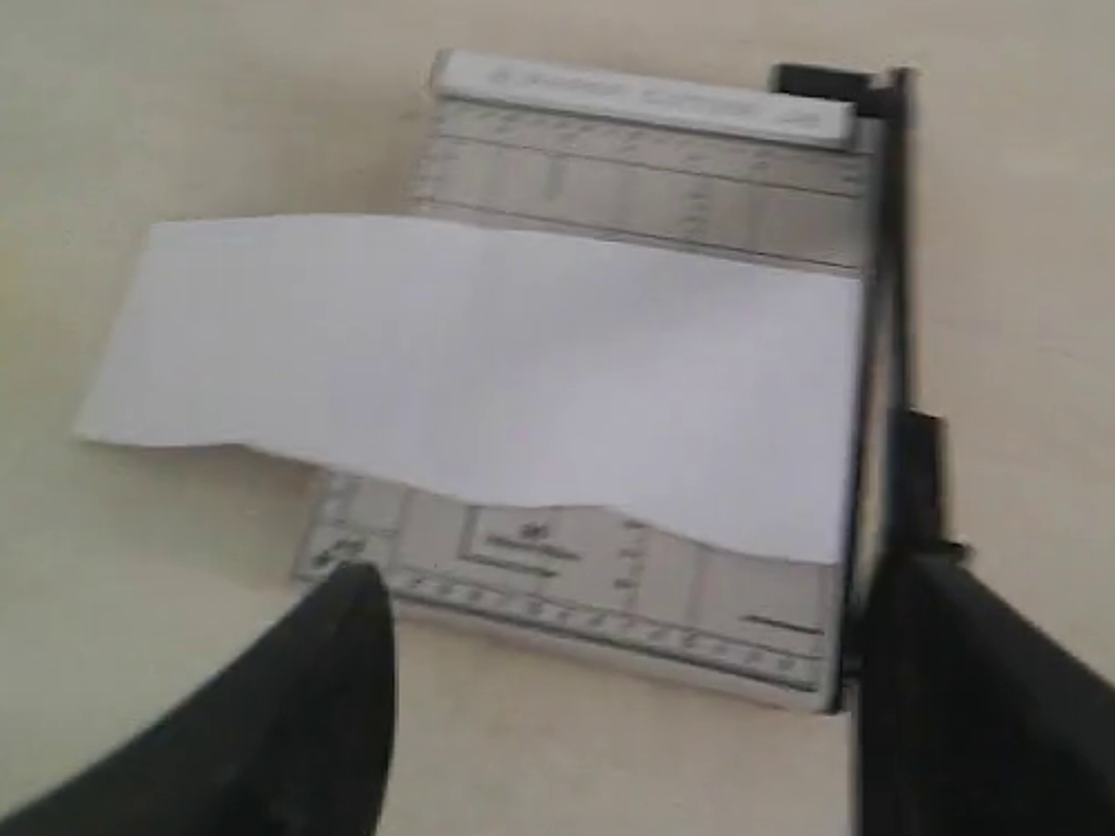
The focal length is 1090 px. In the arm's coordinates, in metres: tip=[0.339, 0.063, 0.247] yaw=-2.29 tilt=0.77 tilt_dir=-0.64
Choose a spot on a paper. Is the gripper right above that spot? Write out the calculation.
Paper: at (482, 366)
Where the gripper would land: (676, 772)
Error right in the picture ≈ -0.069 m
Error up in the picture ≈ 0.132 m
Picture right, in the arm's axes = (cos(yaw), sin(yaw)) = (cos(-2.29), sin(-2.29)) = (-0.659, -0.752)
Picture up, in the arm's axes = (-sin(yaw), cos(yaw)) = (0.752, -0.659)
Move = error right × picture right + error up × picture up = -0.069 × (-0.659, -0.752) + 0.132 × (0.752, -0.659) = (0.145, -0.035) m
New position = tip + move = (0.339, 0.063) + (0.145, -0.035) = (0.484, 0.028) m
Length of the move = √(0.145² + (-0.035)²) = 0.149 m
Lined up (within 0.02 m)? 0.149 ≥ 0.02, so no
